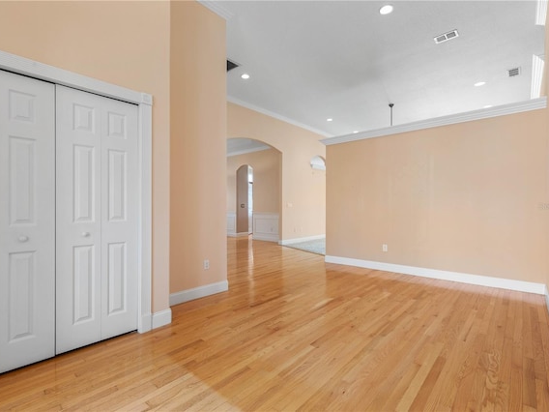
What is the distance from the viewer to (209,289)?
346cm

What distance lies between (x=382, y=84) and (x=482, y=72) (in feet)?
5.19

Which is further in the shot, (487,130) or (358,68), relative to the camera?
(358,68)

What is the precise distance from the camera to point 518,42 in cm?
397

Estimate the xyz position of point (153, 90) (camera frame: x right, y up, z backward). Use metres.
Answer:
(-1.14, 1.08, -2.52)

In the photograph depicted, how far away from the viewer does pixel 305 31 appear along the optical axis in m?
3.82

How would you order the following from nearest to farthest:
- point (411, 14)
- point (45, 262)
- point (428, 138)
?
point (45, 262) → point (411, 14) → point (428, 138)

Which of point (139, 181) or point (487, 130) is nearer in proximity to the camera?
point (139, 181)

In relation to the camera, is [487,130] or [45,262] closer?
[45,262]

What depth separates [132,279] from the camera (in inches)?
94.7

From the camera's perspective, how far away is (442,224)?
441cm

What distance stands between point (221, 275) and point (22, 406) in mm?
2280

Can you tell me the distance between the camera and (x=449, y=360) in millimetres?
2092

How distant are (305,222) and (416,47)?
5518mm

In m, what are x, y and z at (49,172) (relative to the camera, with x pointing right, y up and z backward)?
(-1.67, 0.25, -1.95)

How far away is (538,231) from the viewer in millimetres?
3698

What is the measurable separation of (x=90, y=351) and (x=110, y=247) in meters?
0.82

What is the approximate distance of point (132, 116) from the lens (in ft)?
7.83

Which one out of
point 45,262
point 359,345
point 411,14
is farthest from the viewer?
point 411,14

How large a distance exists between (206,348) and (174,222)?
4.86ft

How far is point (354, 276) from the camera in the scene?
4.52 meters

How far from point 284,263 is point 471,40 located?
180 inches

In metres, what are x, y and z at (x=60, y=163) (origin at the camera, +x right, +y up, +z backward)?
(-1.63, 0.32, -2.00)
